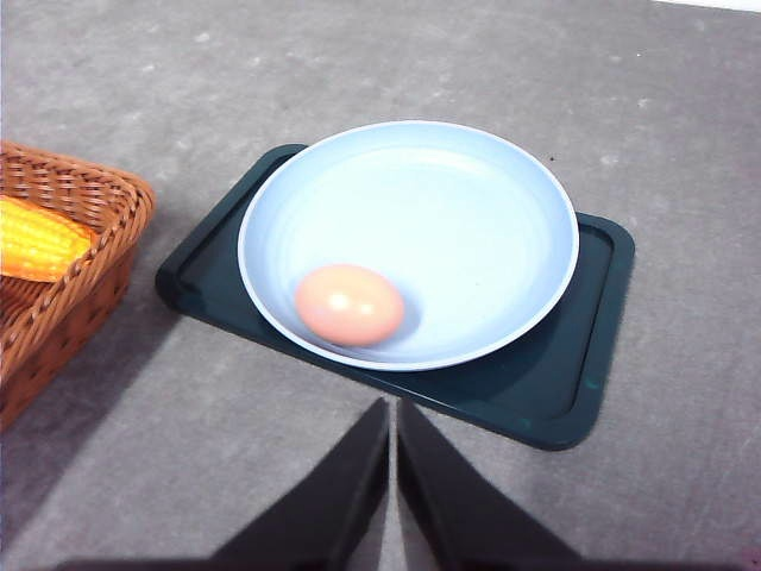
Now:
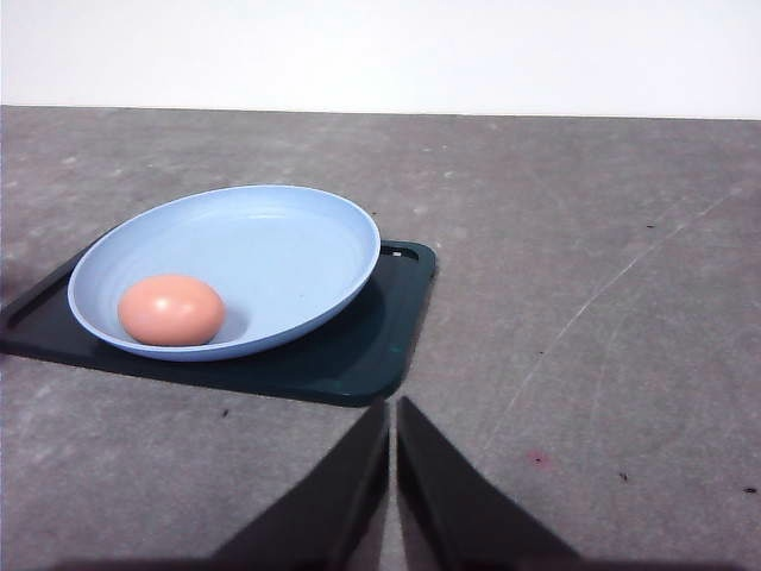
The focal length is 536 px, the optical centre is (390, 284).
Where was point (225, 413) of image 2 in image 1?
hidden
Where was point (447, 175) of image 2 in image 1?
[642, 105]
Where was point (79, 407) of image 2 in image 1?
[258, 395]
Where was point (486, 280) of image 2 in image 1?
[695, 285]
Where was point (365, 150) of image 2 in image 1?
[537, 52]
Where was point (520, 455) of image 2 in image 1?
[732, 550]
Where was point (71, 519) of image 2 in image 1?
hidden
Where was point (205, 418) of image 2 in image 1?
hidden
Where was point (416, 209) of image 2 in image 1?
[604, 159]
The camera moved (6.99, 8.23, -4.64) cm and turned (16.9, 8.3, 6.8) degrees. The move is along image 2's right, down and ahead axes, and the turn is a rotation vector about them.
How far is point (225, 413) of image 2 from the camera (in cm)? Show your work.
Same point in image 1: hidden, so can't triangulate
Depth by eye ≈ 28.3 cm
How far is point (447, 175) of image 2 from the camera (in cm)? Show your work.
Same point in image 1: (642, 105)
Lens distortion: small
With the camera's turn undone = (642, 105) rotated by (-16.9, -8.3, -6.8) degrees = (530, 253)
Disparity in x = 530 − 447 = 83 px
Pixels from centre = 530 − 390 = 140 px
Depth = (focal length × move right − pixels from centre × move ahead) ÷ disparity = (536 × 6.99 − 140 × (-4.64)) ÷ 83 = (3746.64 − (-649.6)) ÷ 83 = 4396.24 ÷ 83 = 53.0 cm
